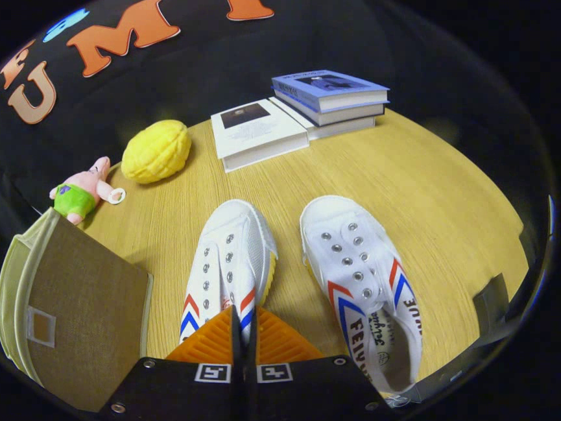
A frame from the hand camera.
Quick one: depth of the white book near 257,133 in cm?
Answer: 36.9cm.
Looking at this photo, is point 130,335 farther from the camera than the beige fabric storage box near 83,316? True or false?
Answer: True.
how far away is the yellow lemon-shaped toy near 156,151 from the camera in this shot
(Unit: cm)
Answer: 32.2cm.
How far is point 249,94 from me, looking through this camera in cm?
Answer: 59.2cm.
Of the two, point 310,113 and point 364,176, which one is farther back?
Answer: Point 310,113.
